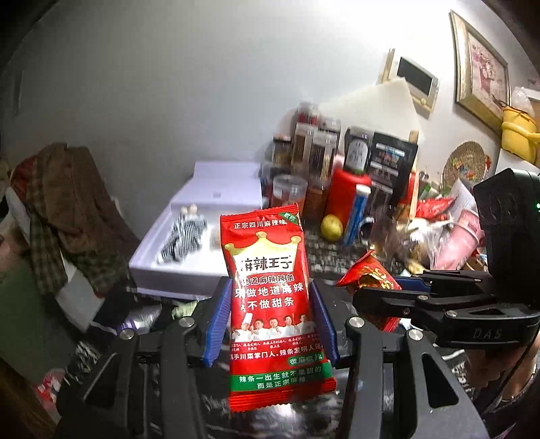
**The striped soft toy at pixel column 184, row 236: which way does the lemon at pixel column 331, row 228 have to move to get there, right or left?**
left

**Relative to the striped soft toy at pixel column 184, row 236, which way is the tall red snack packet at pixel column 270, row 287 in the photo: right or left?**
right

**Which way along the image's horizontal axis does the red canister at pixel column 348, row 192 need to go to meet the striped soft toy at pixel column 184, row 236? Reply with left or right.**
left

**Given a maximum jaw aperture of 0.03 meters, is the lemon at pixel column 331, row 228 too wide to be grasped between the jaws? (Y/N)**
Y

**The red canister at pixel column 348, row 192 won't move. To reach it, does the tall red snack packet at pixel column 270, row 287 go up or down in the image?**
up

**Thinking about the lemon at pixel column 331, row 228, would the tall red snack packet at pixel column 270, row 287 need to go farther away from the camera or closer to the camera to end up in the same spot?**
farther

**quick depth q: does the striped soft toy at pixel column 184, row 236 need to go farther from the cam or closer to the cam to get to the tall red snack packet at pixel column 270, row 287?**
closer

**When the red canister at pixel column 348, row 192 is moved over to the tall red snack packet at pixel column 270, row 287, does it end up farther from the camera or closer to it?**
closer

